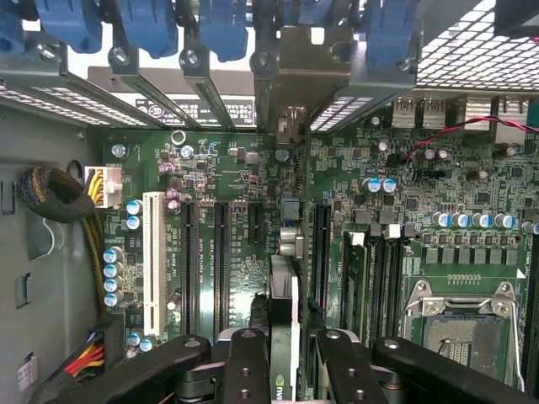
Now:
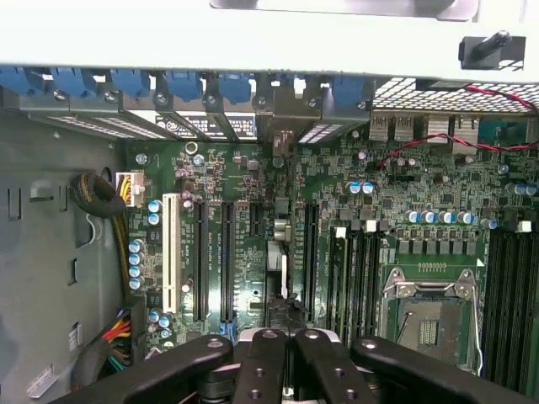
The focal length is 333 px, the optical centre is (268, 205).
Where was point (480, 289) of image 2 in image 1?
[521, 306]
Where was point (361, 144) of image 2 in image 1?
[381, 133]
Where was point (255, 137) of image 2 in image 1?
[255, 125]
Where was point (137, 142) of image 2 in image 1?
[114, 131]
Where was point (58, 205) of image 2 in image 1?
[1, 207]
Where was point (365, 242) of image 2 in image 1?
[386, 250]
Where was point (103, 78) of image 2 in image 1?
[36, 25]
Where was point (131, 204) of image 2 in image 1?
[104, 204]
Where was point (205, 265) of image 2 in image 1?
[195, 277]
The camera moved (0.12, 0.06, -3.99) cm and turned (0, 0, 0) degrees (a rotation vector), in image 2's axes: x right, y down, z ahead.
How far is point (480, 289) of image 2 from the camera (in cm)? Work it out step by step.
Same point in image 1: (521, 306)
Lens distortion: small
Corrected for the turn = (521, 306) rotated by (0, 0, 0) degrees = (521, 306)
Parallax in x = 521 − 480 = 41 px
Pixels from centre = 521 − 268 = 253 px
Depth = (focal length × move right − pixels from centre × move ahead) ÷ parallax = (333 × 0.12 − 253 × (-3.99)) ÷ 41 = (39.96 − (-1009.47)) ÷ 41 = 1049.43 ÷ 41 = 25.6 cm
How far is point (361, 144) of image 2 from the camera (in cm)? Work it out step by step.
Same point in image 1: (381, 133)
Lens distortion: small
Corrected for the turn = (381, 133) rotated by (0, 0, 0) degrees = (381, 133)
Parallax in x = 381 − 361 = 20 px
Pixels from centre = 381 − 268 = 113 px
Depth = (focal length × move right − pixels from centre × move ahead) ÷ parallax = (333 × 0.12 − 113 × (-3.99)) ÷ 20 = (39.96 − (-450.87)) ÷ 20 = 490.83 ÷ 20 = 24.5 cm
